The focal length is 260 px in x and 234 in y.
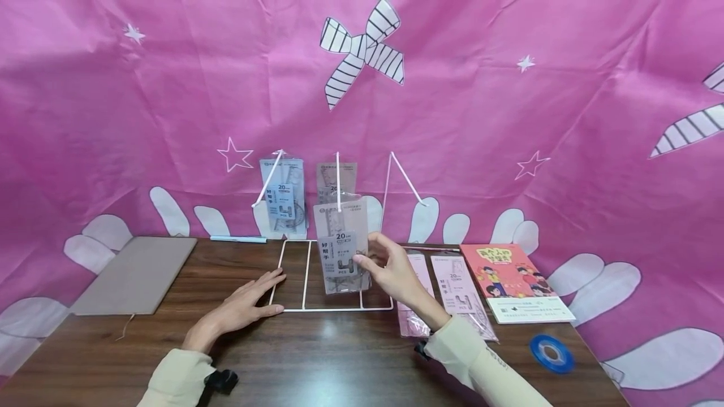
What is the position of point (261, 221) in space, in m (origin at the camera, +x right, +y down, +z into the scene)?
(-0.228, 0.047, 0.627)

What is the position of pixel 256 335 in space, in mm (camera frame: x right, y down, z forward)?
(-184, 269, 481)

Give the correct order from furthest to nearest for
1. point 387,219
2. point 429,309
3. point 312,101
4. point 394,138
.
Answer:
point 387,219, point 394,138, point 312,101, point 429,309

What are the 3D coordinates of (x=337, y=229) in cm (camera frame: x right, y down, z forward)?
(-3.0, 4.7, 42.5)

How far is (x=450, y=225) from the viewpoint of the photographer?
2.234 feet

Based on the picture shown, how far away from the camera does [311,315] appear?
518 mm

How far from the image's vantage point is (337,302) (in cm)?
54.4

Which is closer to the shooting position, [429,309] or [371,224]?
[429,309]

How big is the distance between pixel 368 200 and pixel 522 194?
14.40 inches

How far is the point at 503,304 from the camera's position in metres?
0.563

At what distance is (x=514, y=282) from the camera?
2.014 feet

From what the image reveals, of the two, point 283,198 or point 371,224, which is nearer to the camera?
point 283,198

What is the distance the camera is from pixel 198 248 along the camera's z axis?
2.123ft

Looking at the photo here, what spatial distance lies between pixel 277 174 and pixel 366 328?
1.250 feet

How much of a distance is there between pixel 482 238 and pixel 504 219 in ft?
0.278

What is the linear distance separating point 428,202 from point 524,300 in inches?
12.48

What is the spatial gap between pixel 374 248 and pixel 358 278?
75 mm

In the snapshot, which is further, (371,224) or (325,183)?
(371,224)

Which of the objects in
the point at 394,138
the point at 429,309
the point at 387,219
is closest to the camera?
the point at 429,309

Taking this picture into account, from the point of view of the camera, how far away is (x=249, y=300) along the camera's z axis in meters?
0.481

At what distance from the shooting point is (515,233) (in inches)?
27.59

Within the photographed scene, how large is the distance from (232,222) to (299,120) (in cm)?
33.9

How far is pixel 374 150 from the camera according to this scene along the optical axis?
0.542 meters
